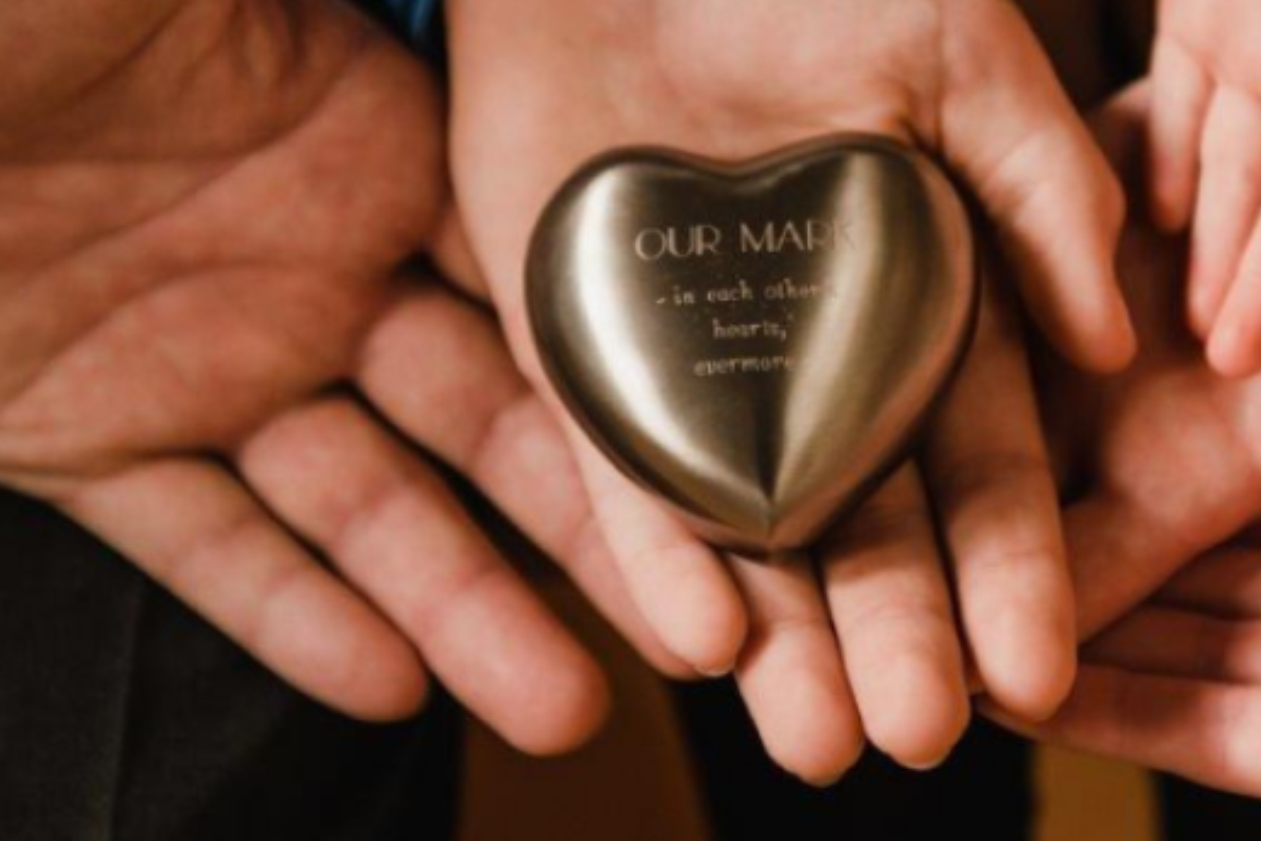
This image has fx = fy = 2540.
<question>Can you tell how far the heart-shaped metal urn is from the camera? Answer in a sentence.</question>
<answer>Relative to the camera, the heart-shaped metal urn sits at a depth of 15.9 inches.</answer>
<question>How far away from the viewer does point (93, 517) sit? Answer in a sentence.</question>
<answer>Point (93, 517) has a depth from the camera of 18.1 inches.</answer>
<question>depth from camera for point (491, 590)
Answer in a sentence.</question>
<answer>The depth of point (491, 590) is 17.9 inches.</answer>
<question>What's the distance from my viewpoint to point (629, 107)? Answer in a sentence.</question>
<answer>Point (629, 107) is at a depth of 18.2 inches.</answer>
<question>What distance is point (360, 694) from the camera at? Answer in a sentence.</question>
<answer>Along the camera's viewing axis, point (360, 694) is 17.8 inches out.</answer>
